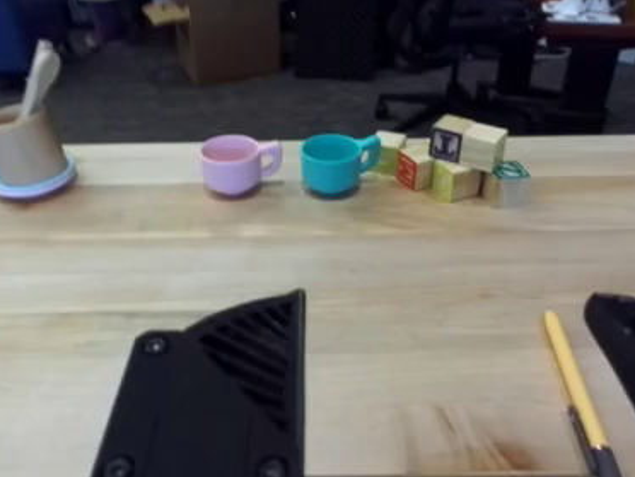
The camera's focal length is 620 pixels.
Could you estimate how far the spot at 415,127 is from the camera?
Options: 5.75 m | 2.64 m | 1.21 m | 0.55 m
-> 2.64 m
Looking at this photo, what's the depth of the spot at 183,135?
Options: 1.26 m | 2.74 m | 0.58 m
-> 2.74 m
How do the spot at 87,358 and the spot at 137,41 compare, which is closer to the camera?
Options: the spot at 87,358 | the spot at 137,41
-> the spot at 87,358
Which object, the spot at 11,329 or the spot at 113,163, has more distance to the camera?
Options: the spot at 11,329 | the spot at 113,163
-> the spot at 113,163
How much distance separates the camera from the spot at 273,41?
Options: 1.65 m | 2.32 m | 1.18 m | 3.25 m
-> 3.25 m
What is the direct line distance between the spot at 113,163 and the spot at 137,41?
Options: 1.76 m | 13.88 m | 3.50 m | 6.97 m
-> 3.50 m
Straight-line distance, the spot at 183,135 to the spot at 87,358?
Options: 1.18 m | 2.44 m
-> 2.44 m
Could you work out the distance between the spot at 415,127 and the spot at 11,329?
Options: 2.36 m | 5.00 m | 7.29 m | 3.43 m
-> 2.36 m
